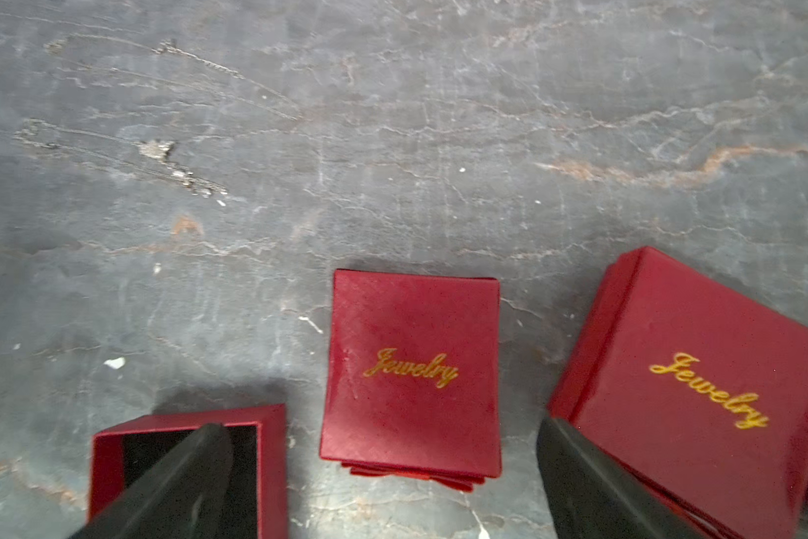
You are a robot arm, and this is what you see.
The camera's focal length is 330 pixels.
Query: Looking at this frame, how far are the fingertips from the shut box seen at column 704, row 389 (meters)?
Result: My estimate: 0.137 m.
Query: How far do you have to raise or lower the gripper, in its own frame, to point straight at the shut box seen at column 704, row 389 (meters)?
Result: Move 0.021 m down.
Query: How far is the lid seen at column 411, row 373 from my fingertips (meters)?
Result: I'd put it at 0.066 m.
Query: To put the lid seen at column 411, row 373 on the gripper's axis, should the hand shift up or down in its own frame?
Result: The gripper should go down.
